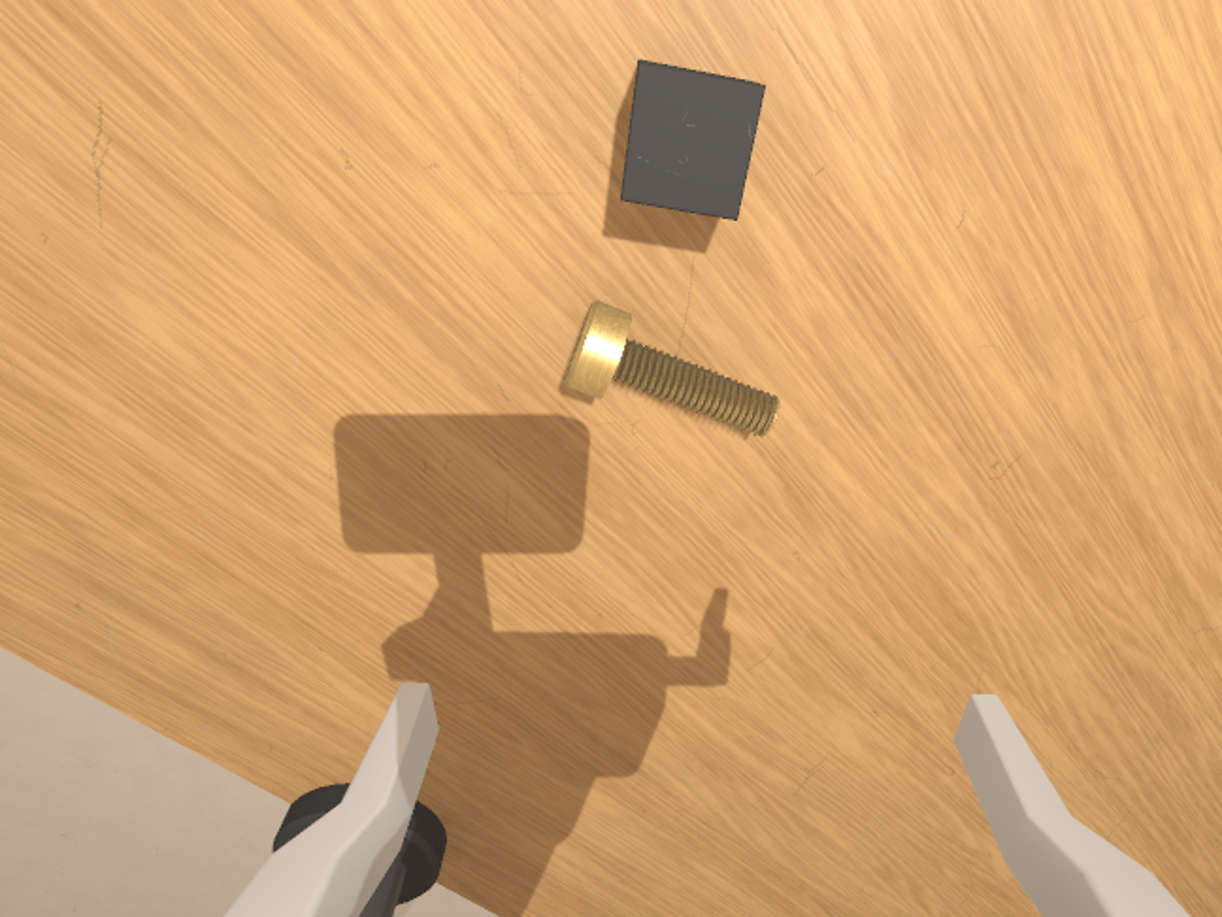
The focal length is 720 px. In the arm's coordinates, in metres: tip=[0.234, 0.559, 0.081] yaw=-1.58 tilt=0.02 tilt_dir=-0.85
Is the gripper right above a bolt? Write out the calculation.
Bolt: at (660, 374)
Where the gripper would land: (674, 396)
Error right in the picture ≈ -0.005 m
Error up in the picture ≈ 0.009 m
Picture right, in the arm's axes = (cos(yaw), sin(yaw)) = (cos(-1.58), sin(-1.58)) = (-0.009, -1.000)
Picture up, in the arm's axes = (-sin(yaw), cos(yaw)) = (1.000, -0.009)
Move = error right × picture right + error up × picture up = -0.005 × (-0.009, -1.000) + 0.009 × (1.000, -0.009) = (0.009, 0.005) m
Goal = tip + move = (0.234, 0.559) + (0.009, 0.005) = (0.243, 0.564) m
Length of the move = √(0.009² + 0.005²) = 0.010 m
Lined up (within 0.02 m)? 0.010 < 0.02, so yes
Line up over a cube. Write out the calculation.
Cube: at (691, 140)
Where the gripper would land: (674, 396)
Error right in the picture ≈ 0.001 m
Error up in the picture ≈ 0.082 m
Picture right, in the arm's axes = (cos(yaw), sin(yaw)) = (cos(-1.58), sin(-1.58)) = (-0.009, -1.000)
Picture up, in the arm's axes = (-sin(yaw), cos(yaw)) = (1.000, -0.009)
Move = error right × picture right + error up × picture up = 0.001 × (-0.009, -1.000) + 0.082 × (1.000, -0.009) = (0.082, -0.002) m
Goal = tip + move = (0.234, 0.559) + (0.082, -0.002) = (0.316, 0.557) m
Length of the move = √(0.082² + (-0.002)²) = 0.082 m
Already lined up (within 0.02 m)? 0.082 ≥ 0.02, so no
